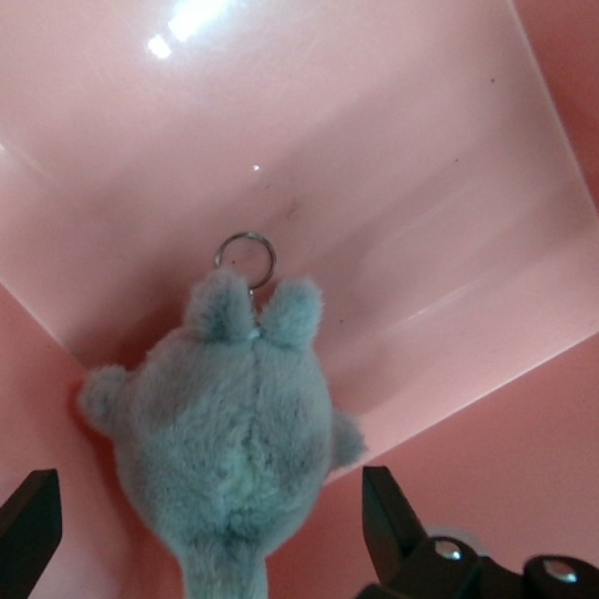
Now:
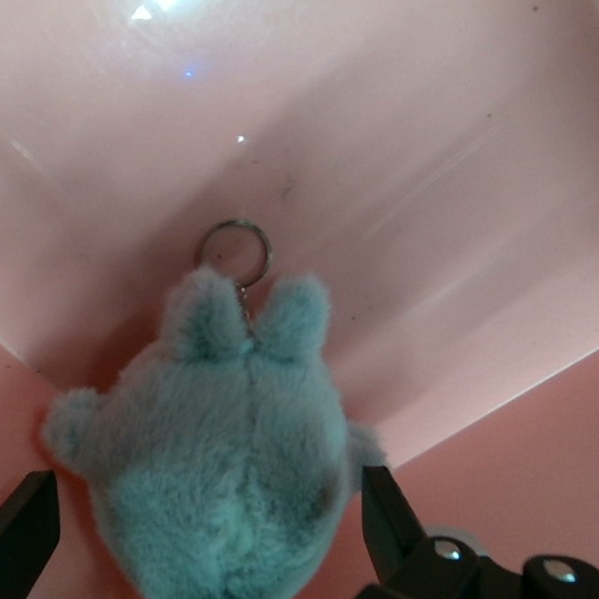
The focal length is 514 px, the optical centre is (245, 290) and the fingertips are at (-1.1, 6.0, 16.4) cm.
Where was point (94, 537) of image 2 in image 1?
[118, 491]
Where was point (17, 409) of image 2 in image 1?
[56, 381]
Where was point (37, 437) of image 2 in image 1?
[73, 403]
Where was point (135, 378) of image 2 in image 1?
[162, 355]
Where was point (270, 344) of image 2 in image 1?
[273, 332]
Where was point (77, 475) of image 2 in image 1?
[106, 436]
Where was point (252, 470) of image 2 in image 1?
[255, 428]
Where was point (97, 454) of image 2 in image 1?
[126, 415]
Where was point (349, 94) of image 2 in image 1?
[345, 138]
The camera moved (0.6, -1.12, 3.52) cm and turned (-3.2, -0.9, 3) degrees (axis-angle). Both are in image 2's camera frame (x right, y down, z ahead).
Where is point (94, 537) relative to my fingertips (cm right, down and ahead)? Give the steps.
Match in image 1: (118, 491)
Lens distortion: small
With the camera's turn undone = (118, 491) rotated by (3.2, 0.9, -3) degrees = (139, 464)
Disparity in y = 464 − 537 = -73 px
Pixels from centre = 464 − 290 = 174 px
Depth = (focal length × move down − pixels from centre × move ahead) / disparity = (514 × (-1.12) − 174 × 3.52) / (-73) = (-575.68 − 612.48) / (-73) = -1188.16 / (-73) = 16.3 cm
Right of the camera = (x − centre x) × depth / focal length = (94 − 245) × 16.3 / 514 = -4.8 cm
Down from the camera = (y − centre y) × depth / focal length = (537 − 290) × 16.3 / 514 = 7.8 cm
Offset = (right, down, depth) − fingertips = (-4.8, 7.8, 16.3) − (-1.1, 6.0, 16.4) = (-3.7, 1.8, -0.1) cm
Would the fingertips close on that exact spot? no
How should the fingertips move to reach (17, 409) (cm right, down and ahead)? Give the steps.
Match in image 1: (56, 381)
Lens distortion: small
With the camera's turn undone = (56, 381) rotated by (3.2, 0.9, -3) degrees = (71, 361)
Disparity in x = 71 − 17 = 54 px
Pixels from centre = 71 − 245 = -174 px
Depth = (focal length × move right − pixels from centre × move ahead) / disparity = (514 × 0.6 − (-174) × 3.52) / 54 = (308.4 − (-612.48)) / 54 = 920.88 / 54 = 17.1 cm
Right of the camera = (x − centre x) × depth / focal length = (17 − 245) × 17.1 / 514 = -7.6 cm
Down from the camera = (y − centre y) × depth / focal length = (409 − 290) × 17.1 / 514 = 4.0 cm
Offset = (right, down, depth) − fingertips = (-7.6, 4.0, 17.1) − (-1.1, 6.0, 16.4) = (-6.5, -2.0, 0.7) cm
Would the fingertips close on that exact spot? no
